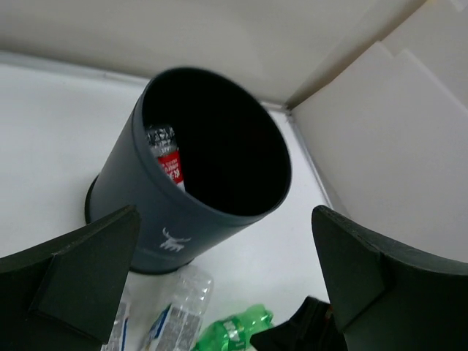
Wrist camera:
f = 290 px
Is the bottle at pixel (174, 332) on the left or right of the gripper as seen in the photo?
Left.
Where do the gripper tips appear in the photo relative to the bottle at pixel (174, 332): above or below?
Above.
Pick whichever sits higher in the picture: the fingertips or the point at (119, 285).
The fingertips.
